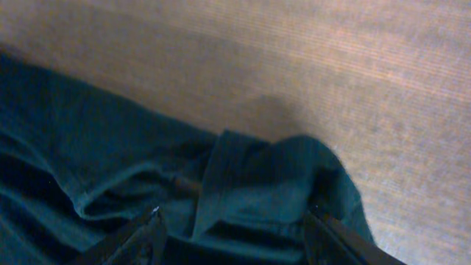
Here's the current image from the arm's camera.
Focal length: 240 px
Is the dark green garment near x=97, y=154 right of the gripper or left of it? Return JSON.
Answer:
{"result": "left"}
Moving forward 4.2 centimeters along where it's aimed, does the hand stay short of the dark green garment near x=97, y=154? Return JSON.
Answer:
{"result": true}
